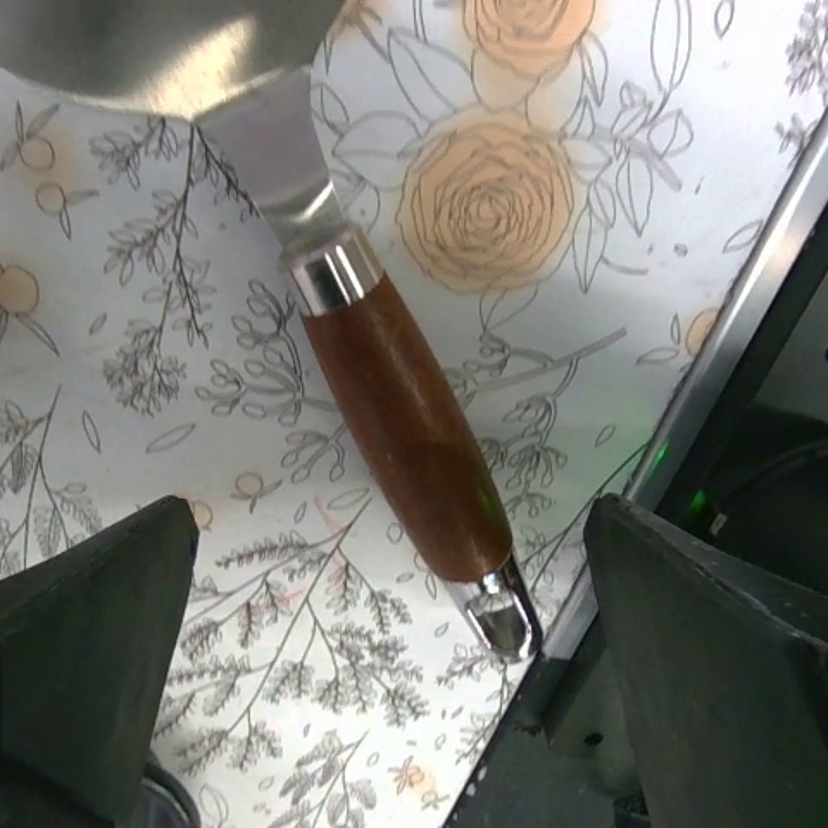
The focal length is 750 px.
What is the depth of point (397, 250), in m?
0.166
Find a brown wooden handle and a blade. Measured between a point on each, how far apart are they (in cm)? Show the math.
Brown wooden handle: pixel (380, 366), depth ~ 15.6 cm
Blade: pixel (257, 130), depth ~ 15.1 cm
Offset across the image ~ 5.4 cm
Depth offset = 15.6 - 15.1 = 0.5 cm
Distance = sqrt(offset across the image**2 + depth offset**2) = sqrt(5.4**2 + 0.5**2) = 5.4 cm
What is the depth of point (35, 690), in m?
0.085
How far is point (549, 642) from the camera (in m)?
0.231
